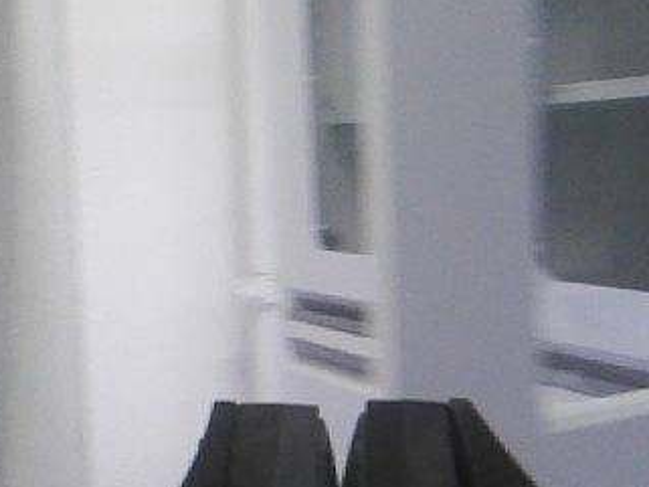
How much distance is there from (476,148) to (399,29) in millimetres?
59

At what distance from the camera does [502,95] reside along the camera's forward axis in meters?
0.42

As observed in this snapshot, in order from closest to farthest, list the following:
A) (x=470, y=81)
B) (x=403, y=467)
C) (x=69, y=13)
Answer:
(x=403, y=467)
(x=470, y=81)
(x=69, y=13)

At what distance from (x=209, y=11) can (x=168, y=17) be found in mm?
58

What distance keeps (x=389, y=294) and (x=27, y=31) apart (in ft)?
3.41

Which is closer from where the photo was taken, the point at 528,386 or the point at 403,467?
the point at 403,467

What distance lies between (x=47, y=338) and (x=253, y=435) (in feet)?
4.25

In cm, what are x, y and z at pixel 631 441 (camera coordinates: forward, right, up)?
(44.6, 13.7, -8.8)

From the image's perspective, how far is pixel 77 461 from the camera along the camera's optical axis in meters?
1.38

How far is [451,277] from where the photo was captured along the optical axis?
16.29 inches

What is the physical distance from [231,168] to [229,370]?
11.05 inches

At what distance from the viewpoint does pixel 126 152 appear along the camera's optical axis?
4.415ft

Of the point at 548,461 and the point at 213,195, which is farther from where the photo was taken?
the point at 213,195

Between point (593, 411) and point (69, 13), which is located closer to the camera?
point (593, 411)

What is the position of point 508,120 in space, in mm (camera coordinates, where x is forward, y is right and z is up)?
(417, 78, 52)

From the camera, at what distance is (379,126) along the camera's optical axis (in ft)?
1.36

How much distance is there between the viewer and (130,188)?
1.35m

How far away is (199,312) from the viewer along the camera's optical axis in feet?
4.50

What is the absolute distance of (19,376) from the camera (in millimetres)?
1340

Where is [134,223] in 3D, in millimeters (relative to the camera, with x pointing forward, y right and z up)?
(1350, -256, 27)

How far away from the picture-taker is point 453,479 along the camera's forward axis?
0.10 meters

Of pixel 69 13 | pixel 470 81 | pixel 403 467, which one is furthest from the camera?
pixel 69 13

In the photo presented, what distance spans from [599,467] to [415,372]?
97 mm
